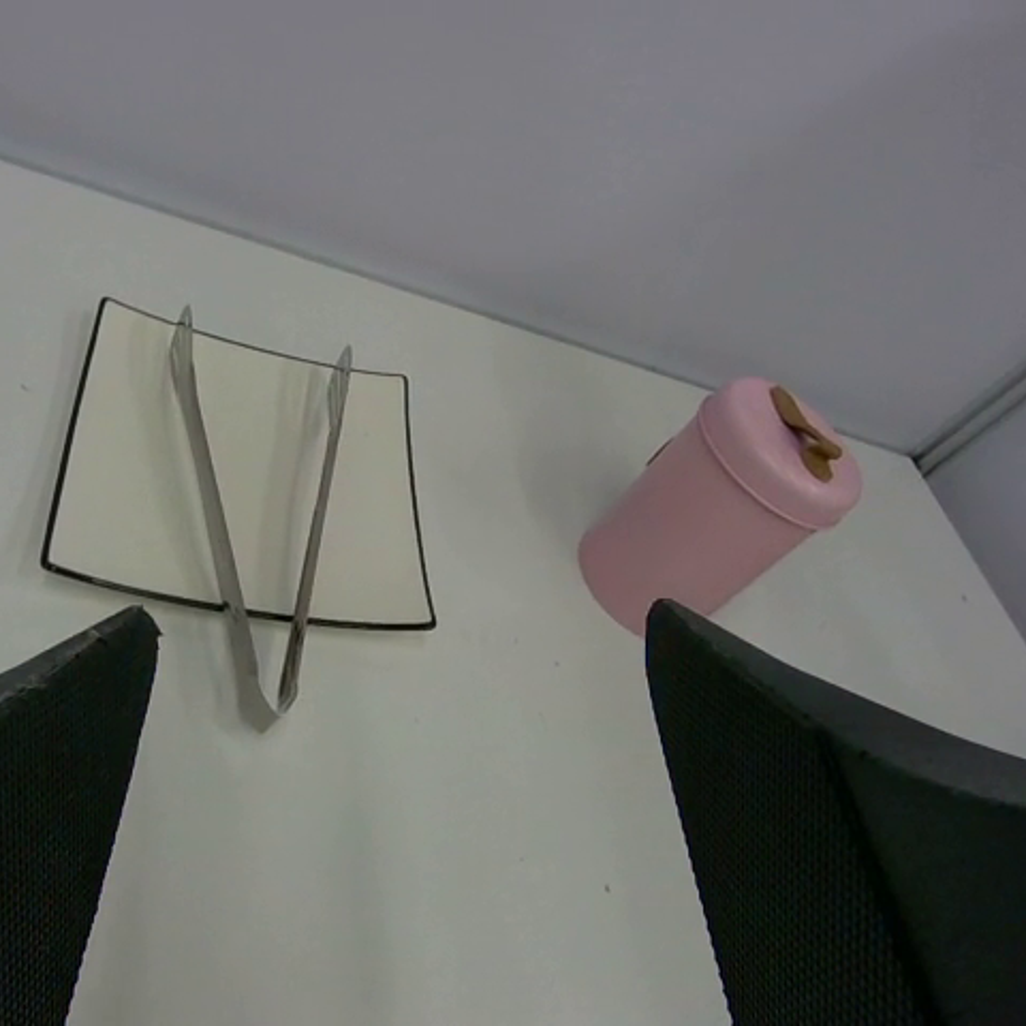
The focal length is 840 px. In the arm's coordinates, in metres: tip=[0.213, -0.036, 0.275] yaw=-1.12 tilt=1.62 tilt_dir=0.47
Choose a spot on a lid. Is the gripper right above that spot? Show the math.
Lid: pixel (766, 437)
Spot straight below the gripper: (131, 982)
Error right in the image ≈ 0.274 m
Error up in the image ≈ 0.273 m
Image right, in the arm's axes = (cos(yaw), sin(yaw)) = (cos(-1.12), sin(-1.12)) = (0.436, -0.900)
Image up, in the arm's axes = (-sin(yaw), cos(yaw)) = (0.900, 0.436)
Move = error right · image right + error up · image up = 0.274 · (0.436, -0.900) + 0.273 · (0.900, 0.436) = (0.365, -0.128) m
Target = tip + move = (0.213, -0.036) + (0.365, -0.128) = (0.578, -0.164) m
Length of the move = √(0.365² + (-0.128)²) = 0.387 m
Lined up (within 0.02 m)? 0.387 ≥ 0.02, so no
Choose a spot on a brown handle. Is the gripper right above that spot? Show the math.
Brown handle: pixel (819, 449)
Spot straight below the gripper: (131, 982)
Error right in the image ≈ 0.310 m
Error up in the image ≈ 0.272 m
Image right, in the arm's axes = (cos(yaw), sin(yaw)) = (cos(-1.12), sin(-1.12)) = (0.436, -0.900)
Image up, in the arm's axes = (-sin(yaw), cos(yaw)) = (0.900, 0.436)
Move = error right · image right + error up · image up = 0.310 · (0.436, -0.900) + 0.272 · (0.900, 0.436) = (0.380, -0.160) m
Target = tip + move = (0.213, -0.036) + (0.380, -0.160) = (0.593, -0.196) m
Length of the move = √(0.380² + (-0.160)²) = 0.412 m
Lined up (within 0.02 m)? 0.412 ≥ 0.02, so no
